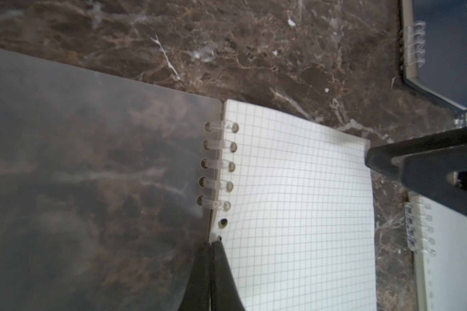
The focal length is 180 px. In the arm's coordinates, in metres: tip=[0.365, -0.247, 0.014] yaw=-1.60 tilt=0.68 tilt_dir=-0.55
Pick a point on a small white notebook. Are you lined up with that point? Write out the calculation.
Small white notebook: at (297, 234)
Going straight down, the gripper lands at: (206, 248)
Gap right in the picture ≈ 0.063 m
Gap up in the picture ≈ -0.001 m
Picture right, in the arm's axes = (cos(yaw), sin(yaw)) = (cos(-1.60), sin(-1.60)) = (-0.029, -1.000)
Picture up, in the arm's axes = (-sin(yaw), cos(yaw)) = (1.000, -0.029)
Move = gap right * picture right + gap up * picture up = 0.063 * (-0.029, -1.000) + (-0.001) * (1.000, -0.029) = (-0.003, -0.063) m
Goal = tip + move = (0.365, -0.247) + (-0.003, -0.063) = (0.362, -0.310) m
Distance to move = sqrt((-0.003)^2 + (-0.063)^2) = 0.063 m
Lined up (within 0.02 m)? 0.063 >= 0.02, so no
